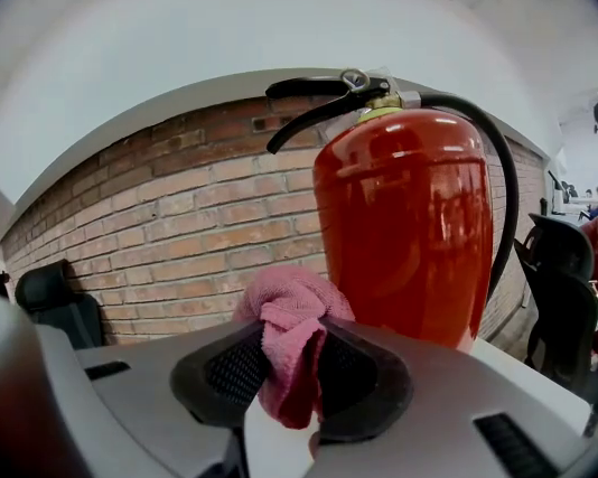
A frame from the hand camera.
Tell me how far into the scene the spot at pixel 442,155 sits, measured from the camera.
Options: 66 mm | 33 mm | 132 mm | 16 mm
66 mm
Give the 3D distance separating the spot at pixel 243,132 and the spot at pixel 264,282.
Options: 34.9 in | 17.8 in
17.8 in
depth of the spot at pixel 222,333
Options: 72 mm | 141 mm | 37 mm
72 mm
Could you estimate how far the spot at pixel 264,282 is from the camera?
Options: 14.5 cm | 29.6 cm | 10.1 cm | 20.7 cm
10.1 cm
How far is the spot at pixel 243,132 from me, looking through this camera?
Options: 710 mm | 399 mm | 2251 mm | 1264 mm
399 mm
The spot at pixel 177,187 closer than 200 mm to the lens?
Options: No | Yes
No
